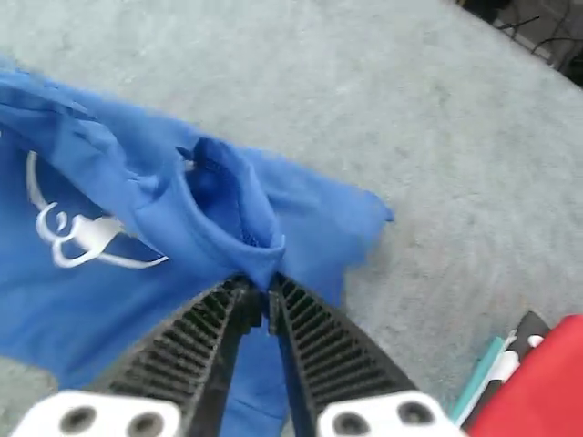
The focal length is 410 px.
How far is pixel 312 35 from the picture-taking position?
308mm

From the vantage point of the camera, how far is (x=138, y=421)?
72 millimetres

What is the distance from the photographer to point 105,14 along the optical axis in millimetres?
302

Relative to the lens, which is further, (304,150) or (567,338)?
(304,150)

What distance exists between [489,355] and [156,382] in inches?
9.18

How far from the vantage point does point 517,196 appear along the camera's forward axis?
0.297 m

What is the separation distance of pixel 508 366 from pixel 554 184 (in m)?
0.143

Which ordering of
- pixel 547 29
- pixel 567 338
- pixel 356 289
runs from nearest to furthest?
pixel 567 338
pixel 356 289
pixel 547 29

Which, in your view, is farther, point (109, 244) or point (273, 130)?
point (273, 130)

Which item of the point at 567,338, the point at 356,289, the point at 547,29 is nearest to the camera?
the point at 567,338

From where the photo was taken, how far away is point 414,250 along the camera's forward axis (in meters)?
0.287

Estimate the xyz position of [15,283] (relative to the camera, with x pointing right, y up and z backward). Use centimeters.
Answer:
(-16.4, -4.1, -25.0)

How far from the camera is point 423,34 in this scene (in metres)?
0.313

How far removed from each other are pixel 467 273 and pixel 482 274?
0.034 ft

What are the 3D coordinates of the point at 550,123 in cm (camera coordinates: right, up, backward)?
(19.5, 6.8, -30.7)

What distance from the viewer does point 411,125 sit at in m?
0.301

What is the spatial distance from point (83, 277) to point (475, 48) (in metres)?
0.316

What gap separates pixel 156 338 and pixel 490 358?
0.227m

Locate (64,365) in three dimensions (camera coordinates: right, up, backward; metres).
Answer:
(-0.129, -0.088, -0.242)

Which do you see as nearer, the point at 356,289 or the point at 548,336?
the point at 548,336

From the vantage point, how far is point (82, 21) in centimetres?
30.1

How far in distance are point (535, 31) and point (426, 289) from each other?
1190 millimetres

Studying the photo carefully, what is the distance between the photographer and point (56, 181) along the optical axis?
25.8 cm
